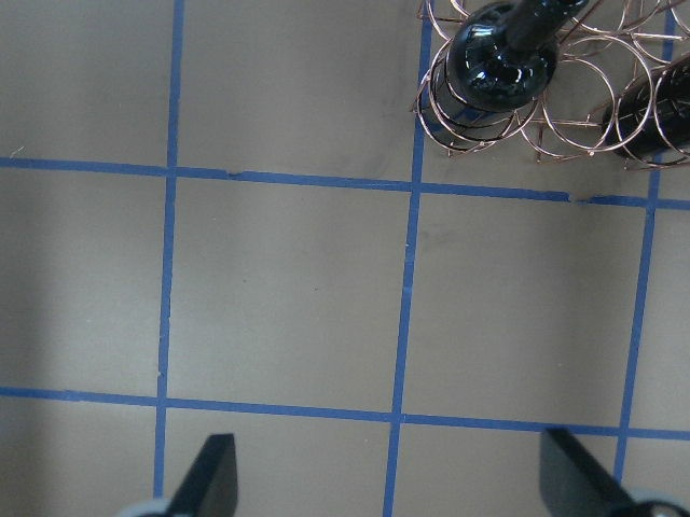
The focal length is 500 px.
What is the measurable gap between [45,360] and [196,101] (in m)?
0.31

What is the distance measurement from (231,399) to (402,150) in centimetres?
31.0

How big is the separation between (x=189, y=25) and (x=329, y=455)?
0.46 meters

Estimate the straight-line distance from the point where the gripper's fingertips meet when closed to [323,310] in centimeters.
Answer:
35.1

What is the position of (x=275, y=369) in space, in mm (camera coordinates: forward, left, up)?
(515, 79, -119)

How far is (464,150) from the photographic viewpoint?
0.47 meters

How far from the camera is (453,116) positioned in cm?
38.2

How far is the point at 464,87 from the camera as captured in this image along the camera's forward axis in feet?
1.08

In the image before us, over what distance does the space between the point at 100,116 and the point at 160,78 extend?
71 millimetres

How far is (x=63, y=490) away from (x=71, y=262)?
0.809 ft

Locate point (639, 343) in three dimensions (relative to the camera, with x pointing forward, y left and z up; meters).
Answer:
(0.511, -0.297, -0.090)

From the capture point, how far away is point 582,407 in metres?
0.52

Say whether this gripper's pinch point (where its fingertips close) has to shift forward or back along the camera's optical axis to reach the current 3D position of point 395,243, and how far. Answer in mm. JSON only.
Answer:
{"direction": "forward", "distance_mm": 343}

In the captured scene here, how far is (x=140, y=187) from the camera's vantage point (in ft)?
1.63

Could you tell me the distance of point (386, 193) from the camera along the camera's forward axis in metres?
0.50

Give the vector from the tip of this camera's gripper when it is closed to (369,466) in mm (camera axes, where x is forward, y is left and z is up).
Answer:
(365, -8, -163)

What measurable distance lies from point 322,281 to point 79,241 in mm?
250

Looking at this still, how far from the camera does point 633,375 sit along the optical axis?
20.24 inches

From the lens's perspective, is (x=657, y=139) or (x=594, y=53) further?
(x=594, y=53)

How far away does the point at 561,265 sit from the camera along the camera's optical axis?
50.4 cm

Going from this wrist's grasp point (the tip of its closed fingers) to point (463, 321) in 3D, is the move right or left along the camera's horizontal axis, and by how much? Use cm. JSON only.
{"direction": "right", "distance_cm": 10.3}

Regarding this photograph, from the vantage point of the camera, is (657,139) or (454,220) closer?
(657,139)

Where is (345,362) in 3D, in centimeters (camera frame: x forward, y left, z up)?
(51.4, 0.6, -11.1)

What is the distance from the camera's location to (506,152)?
0.49 meters

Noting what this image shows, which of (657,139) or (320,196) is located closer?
(657,139)
